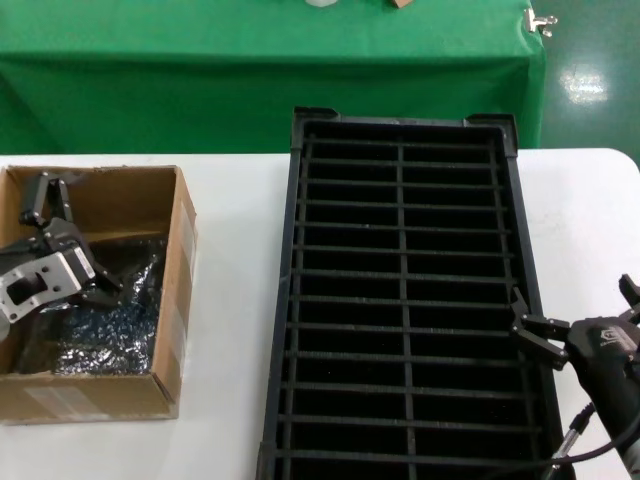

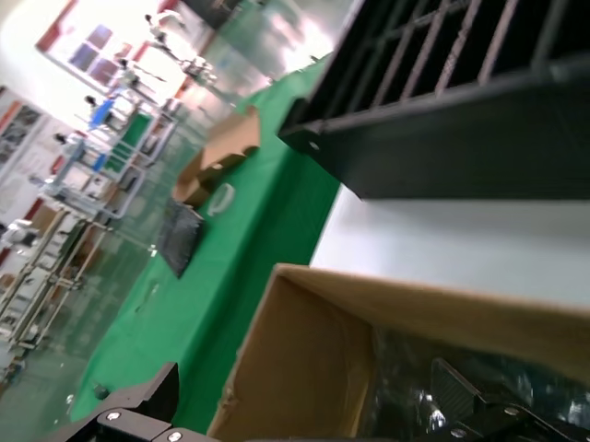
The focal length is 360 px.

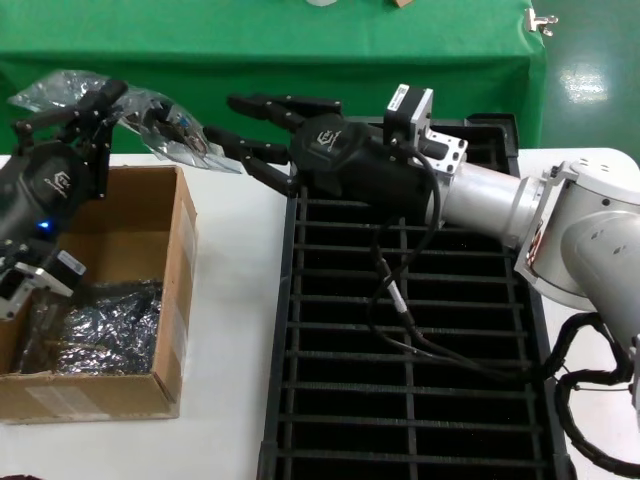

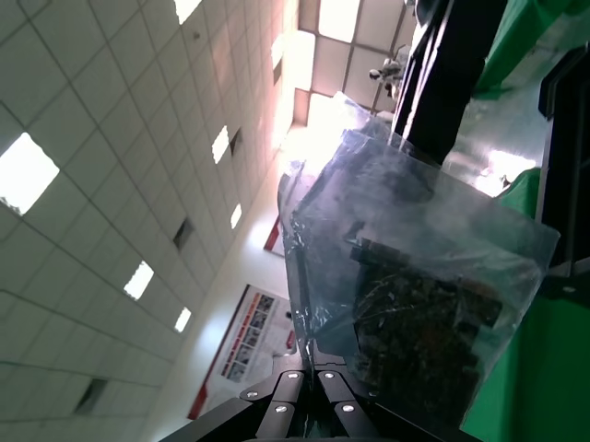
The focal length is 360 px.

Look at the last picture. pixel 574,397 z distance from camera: 654 millimetres
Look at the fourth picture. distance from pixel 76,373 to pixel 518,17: 5740 millimetres
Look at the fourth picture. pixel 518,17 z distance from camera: 1389 millimetres
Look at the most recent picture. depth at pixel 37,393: 4160 millimetres
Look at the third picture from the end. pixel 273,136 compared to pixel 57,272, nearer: Pixel 273,136
